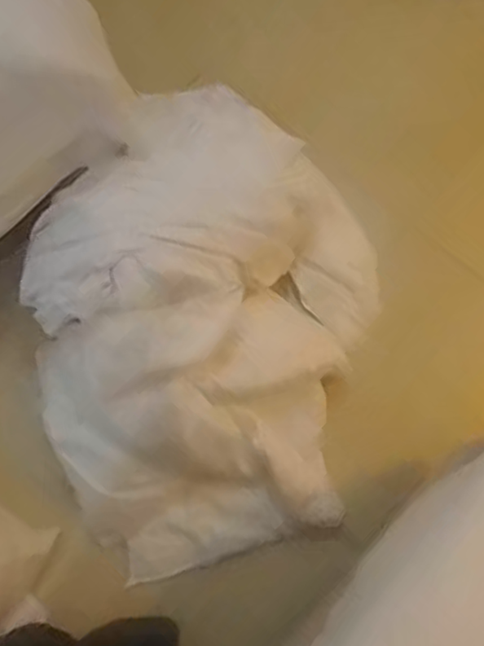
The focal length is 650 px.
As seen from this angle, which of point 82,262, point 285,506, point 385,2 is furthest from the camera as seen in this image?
point 385,2

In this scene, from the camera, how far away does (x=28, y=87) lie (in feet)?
3.445

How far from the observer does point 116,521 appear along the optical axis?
122.8cm

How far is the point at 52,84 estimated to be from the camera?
1.076m

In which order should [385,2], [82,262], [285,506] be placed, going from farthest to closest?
[385,2], [285,506], [82,262]

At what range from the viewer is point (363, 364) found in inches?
51.56

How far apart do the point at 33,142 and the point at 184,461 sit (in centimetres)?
62.6

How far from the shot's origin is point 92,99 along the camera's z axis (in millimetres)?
1145

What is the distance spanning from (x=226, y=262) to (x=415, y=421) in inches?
19.62

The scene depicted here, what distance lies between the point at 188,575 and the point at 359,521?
0.341 meters

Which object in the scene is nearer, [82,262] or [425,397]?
[82,262]

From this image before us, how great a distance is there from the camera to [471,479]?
33.15 inches

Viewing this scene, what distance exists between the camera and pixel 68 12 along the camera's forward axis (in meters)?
1.019

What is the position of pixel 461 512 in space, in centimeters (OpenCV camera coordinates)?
(28.3, 24.5, 81.5)

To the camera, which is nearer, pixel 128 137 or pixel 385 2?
pixel 128 137

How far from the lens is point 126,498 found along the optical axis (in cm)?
122.9

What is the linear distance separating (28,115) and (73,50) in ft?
0.418

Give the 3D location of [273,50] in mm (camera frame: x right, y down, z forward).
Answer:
(78, -656, 1570)

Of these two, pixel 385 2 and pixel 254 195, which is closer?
pixel 254 195

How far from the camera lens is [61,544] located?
121.7 cm

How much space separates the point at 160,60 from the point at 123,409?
2.989 feet

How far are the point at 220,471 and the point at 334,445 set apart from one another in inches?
10.15

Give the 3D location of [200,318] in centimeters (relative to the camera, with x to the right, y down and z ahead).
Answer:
(-6.9, -0.6, 112.7)
